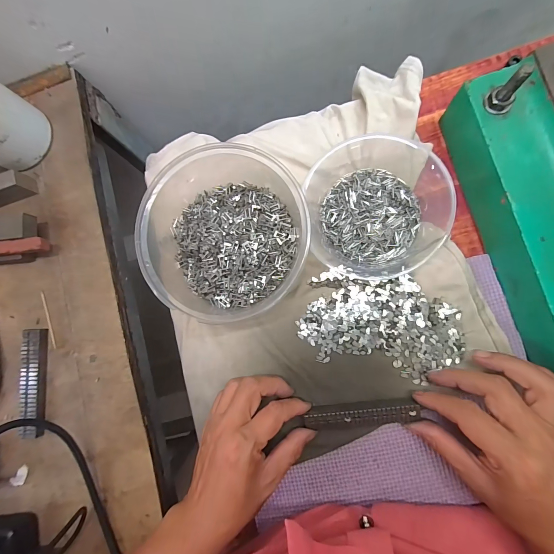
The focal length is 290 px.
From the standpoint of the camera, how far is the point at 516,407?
0.204m

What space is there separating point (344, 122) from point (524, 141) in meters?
0.154

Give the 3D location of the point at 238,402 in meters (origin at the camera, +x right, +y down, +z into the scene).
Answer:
(-0.031, 0.102, 0.240)

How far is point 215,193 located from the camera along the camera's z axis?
0.275 meters

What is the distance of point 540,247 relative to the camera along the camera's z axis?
8.68 inches

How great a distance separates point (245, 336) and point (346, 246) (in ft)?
0.425

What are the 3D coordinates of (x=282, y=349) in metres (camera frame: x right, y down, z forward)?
(0.005, 0.070, 0.283)

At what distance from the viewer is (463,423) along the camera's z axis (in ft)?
0.705

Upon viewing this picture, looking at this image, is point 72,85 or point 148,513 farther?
point 72,85

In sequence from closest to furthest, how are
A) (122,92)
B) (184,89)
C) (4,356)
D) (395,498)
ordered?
(395,498)
(4,356)
(122,92)
(184,89)

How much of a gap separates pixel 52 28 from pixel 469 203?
0.448 m

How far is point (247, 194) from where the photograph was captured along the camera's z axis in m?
0.270

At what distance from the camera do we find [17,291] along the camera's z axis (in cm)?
29.7

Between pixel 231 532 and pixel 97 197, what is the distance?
12.51 inches

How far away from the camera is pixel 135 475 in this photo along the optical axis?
0.265 metres

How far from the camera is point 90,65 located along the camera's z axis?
0.325 m

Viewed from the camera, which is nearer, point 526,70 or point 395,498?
point 526,70

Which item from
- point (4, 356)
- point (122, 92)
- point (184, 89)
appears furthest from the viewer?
point (184, 89)

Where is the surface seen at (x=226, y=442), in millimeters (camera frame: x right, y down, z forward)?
(-38, 126, 225)

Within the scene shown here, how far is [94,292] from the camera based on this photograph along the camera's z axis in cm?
28.9

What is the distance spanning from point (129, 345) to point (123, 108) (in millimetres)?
303

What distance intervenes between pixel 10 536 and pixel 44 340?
16.1 cm

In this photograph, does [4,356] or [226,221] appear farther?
[4,356]
